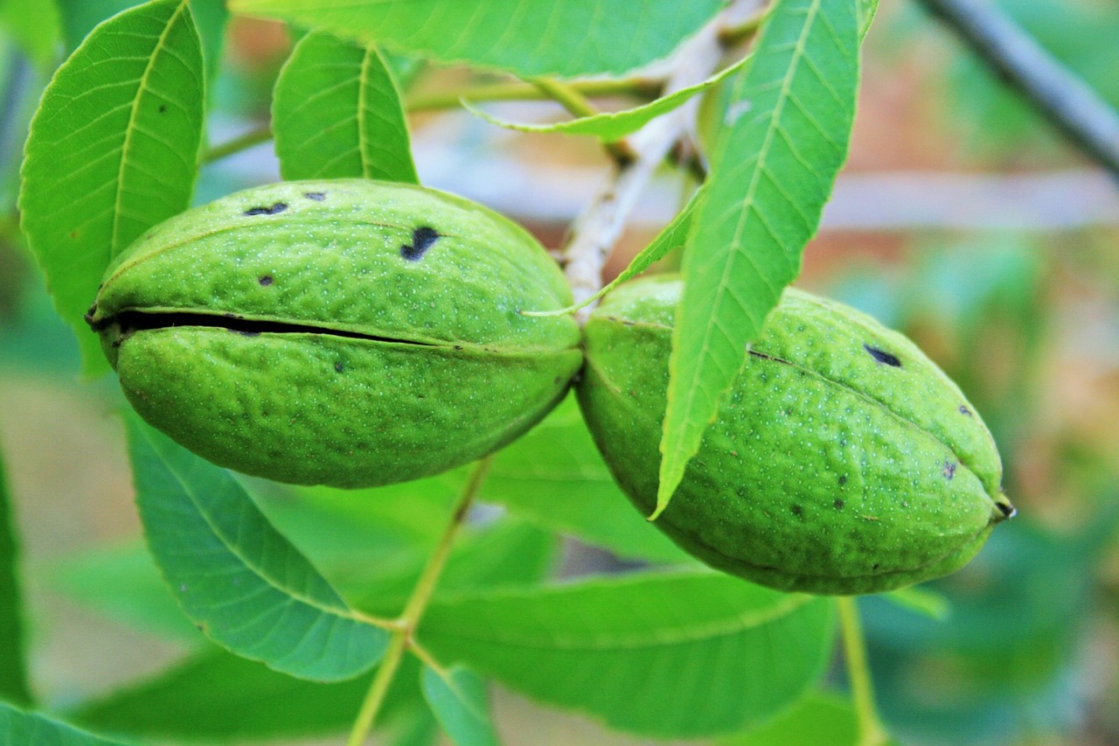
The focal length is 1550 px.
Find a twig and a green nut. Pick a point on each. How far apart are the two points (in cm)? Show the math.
Twig: pixel (635, 172), depth ≈ 18.2 cm
Green nut: pixel (338, 331), depth ≈ 14.2 cm
Difference across the image ≈ 3.5 cm
Depth difference = 18.2 − 14.2 = 4.0 cm
Total distance = √(difference across the image² + depth difference²) = √(3.5² + 4.0²) = 5.3 cm
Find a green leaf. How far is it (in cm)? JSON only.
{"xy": [643, 650], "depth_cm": 19.6}
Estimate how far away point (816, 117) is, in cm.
13.0
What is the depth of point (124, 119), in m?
0.152
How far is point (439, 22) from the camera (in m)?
0.133
